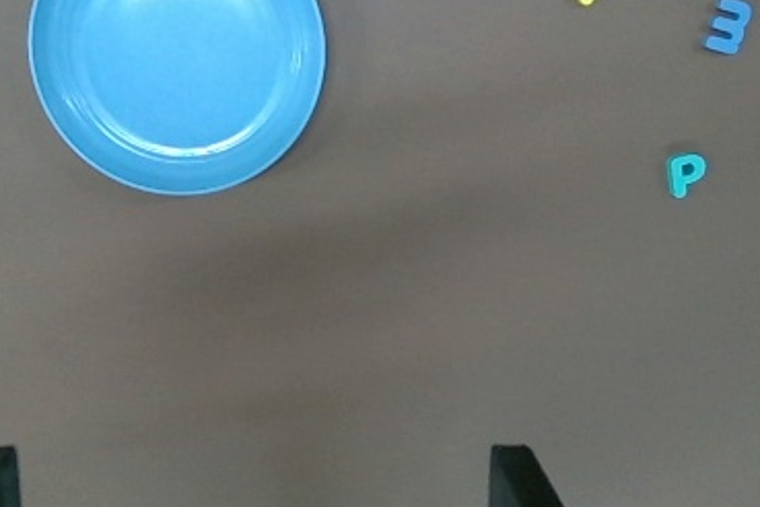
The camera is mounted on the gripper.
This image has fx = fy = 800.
What is the Euclidean distance from the gripper fingertips to the blue plate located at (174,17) in metres? Reply in plain English. The blue plate lies roughly 0.420 m from the fingertips.
